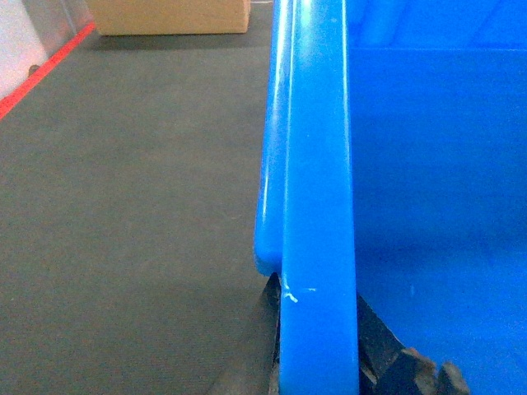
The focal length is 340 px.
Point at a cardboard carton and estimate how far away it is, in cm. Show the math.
Pixel: (169, 16)
Opposite edges: (93, 18), (249, 18)
Size in the image = 249 − 93 = 156 px
Actual size ≈ 44.7 cm
Depth = focal length × actual size / size in the image = 340 × 44.7 / 156 = 97.4 cm
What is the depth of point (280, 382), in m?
0.063
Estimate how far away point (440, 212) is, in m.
0.239
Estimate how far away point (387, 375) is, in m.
0.062
